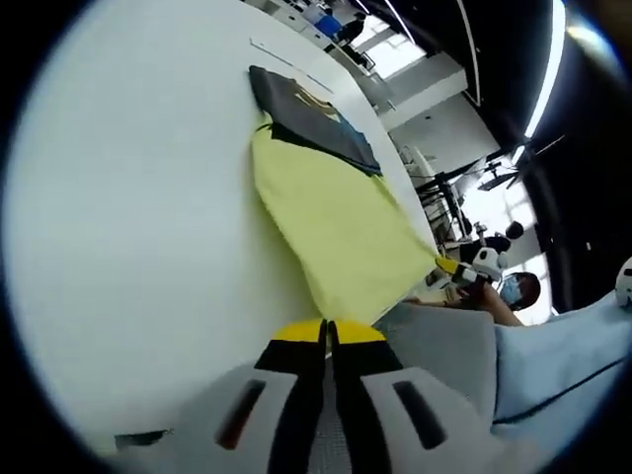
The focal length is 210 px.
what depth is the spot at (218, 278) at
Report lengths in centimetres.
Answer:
13.5cm
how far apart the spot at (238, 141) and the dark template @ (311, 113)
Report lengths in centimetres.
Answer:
19.0cm
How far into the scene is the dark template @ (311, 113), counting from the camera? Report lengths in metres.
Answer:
0.329m
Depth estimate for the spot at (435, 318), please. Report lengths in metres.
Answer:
0.279m
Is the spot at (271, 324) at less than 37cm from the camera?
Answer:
Yes
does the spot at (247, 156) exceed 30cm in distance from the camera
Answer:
No
